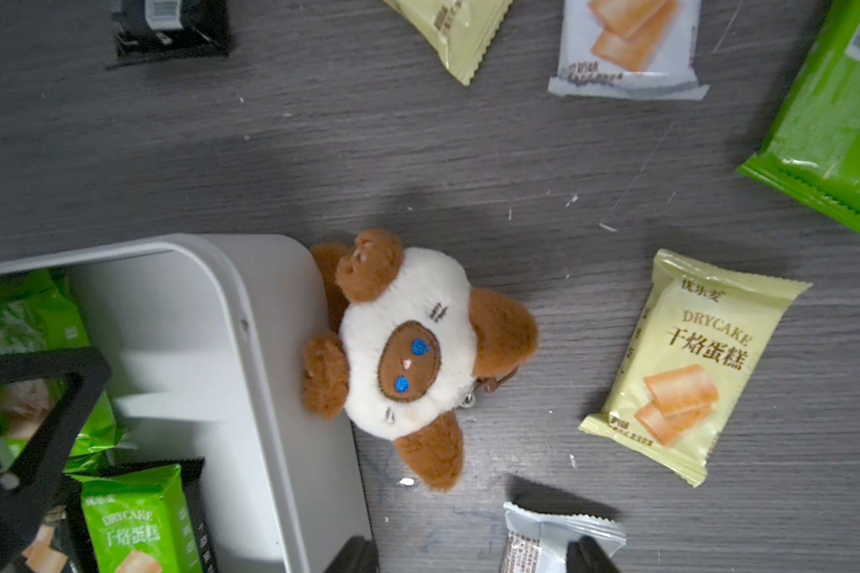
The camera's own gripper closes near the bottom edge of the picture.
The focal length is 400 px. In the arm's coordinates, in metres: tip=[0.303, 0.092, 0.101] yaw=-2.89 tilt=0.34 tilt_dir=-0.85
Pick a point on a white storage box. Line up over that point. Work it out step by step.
White storage box: pixel (202, 311)
Going straight down, the gripper lands at: (517, 408)
Error right in the picture ≈ -0.152 m
Error up in the picture ≈ 0.038 m
Picture right, in the arm's axes = (cos(yaw), sin(yaw)) = (cos(-2.89), sin(-2.89)) = (-0.969, -0.249)
Picture up, in the arm's axes = (-sin(yaw), cos(yaw)) = (0.249, -0.969)
Move = error right * picture right + error up * picture up = -0.152 * (-0.969, -0.249) + 0.038 * (0.249, -0.969) = (0.157, 0.001) m
Target = tip + move = (0.303, 0.092) + (0.157, 0.001) = (0.460, 0.093) m
Distance to move = sqrt(0.157^2 + 0.001^2) = 0.157 m
Lined up already (within 0.02 m)? 0.157 >= 0.02, so no
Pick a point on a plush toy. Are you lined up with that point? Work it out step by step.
Plush toy: pixel (425, 336)
Going straight down, the gripper lands at: (517, 408)
Error right in the picture ≈ -0.032 m
Error up in the picture ≈ 0.037 m
Picture right, in the arm's axes = (cos(yaw), sin(yaw)) = (cos(-2.89), sin(-2.89)) = (-0.969, -0.249)
Picture up, in the arm's axes = (-sin(yaw), cos(yaw)) = (0.249, -0.969)
Move = error right * picture right + error up * picture up = -0.032 * (-0.969, -0.249) + 0.037 * (0.249, -0.969) = (0.040, -0.028) m
Target = tip + move = (0.303, 0.092) + (0.040, -0.028) = (0.343, 0.064) m
Distance to move = sqrt(0.040^2 + (-0.028)^2) = 0.049 m
Lined up (within 0.02 m)? 0.049 >= 0.02, so no
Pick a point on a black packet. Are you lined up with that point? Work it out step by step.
Black packet: pixel (170, 7)
Going straight down, the gripper lands at: (517, 408)
Error right in the picture ≈ -0.137 m
Error up in the picture ≈ 0.152 m
Picture right, in the arm's axes = (cos(yaw), sin(yaw)) = (cos(-2.89), sin(-2.89)) = (-0.969, -0.249)
Picture up, in the arm's axes = (-sin(yaw), cos(yaw)) = (0.249, -0.969)
Move = error right * picture right + error up * picture up = -0.137 * (-0.969, -0.249) + 0.152 * (0.249, -0.969) = (0.171, -0.113) m
Target = tip + move = (0.303, 0.092) + (0.171, -0.113) = (0.474, -0.021) m
Distance to move = sqrt(0.171^2 + (-0.113)^2) = 0.205 m
Lined up (within 0.02 m)? 0.205 >= 0.02, so no
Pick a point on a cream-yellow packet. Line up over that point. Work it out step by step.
Cream-yellow packet: pixel (712, 311)
Going straight down, the gripper lands at: (517, 408)
Error right in the picture ≈ 0.074 m
Error up in the picture ≈ 0.046 m
Picture right, in the arm's axes = (cos(yaw), sin(yaw)) = (cos(-2.89), sin(-2.89)) = (-0.969, -0.249)
Picture up, in the arm's axes = (-sin(yaw), cos(yaw)) = (0.249, -0.969)
Move = error right * picture right + error up * picture up = 0.074 * (-0.969, -0.249) + 0.046 * (0.249, -0.969) = (-0.060, -0.063) m
Target = tip + move = (0.303, 0.092) + (-0.060, -0.063) = (0.243, 0.029) m
Distance to move = sqrt((-0.060)^2 + (-0.063)^2) = 0.087 m
Lined up already (within 0.02 m)? 0.087 >= 0.02, so no
